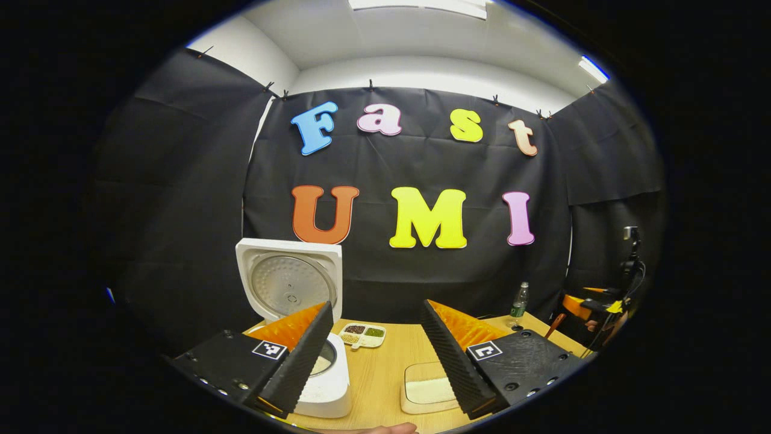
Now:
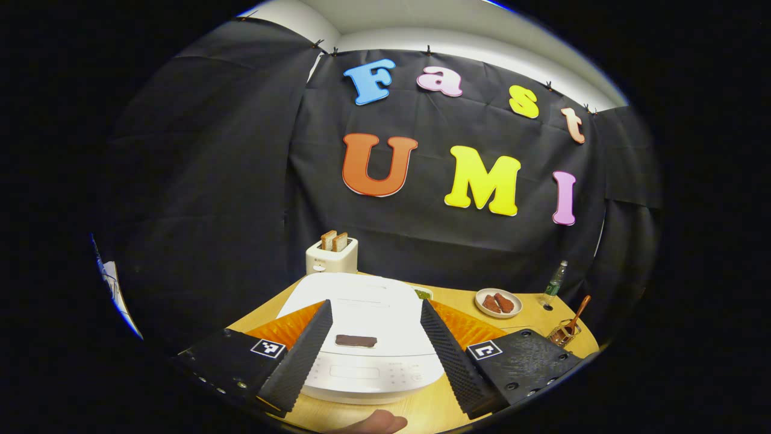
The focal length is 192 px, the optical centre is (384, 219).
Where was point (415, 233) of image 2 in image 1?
[365, 277]
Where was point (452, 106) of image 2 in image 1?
[392, 146]
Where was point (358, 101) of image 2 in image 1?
[303, 151]
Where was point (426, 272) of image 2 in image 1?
[381, 311]
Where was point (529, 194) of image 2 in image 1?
[478, 223]
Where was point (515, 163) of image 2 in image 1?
[459, 194]
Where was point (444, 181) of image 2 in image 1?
[388, 225]
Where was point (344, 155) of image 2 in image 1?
[293, 208]
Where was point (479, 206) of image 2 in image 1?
[426, 244]
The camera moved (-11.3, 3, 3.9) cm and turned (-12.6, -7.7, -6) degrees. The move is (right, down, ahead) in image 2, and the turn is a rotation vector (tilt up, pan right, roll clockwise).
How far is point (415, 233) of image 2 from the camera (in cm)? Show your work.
Same point in image 1: (365, 277)
Lens distortion: too large to triangulate
Estimated depth: about 74.0 cm
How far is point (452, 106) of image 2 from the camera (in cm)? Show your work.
Same point in image 1: (392, 146)
Lens distortion: too large to triangulate
Estimated depth: about 64.8 cm
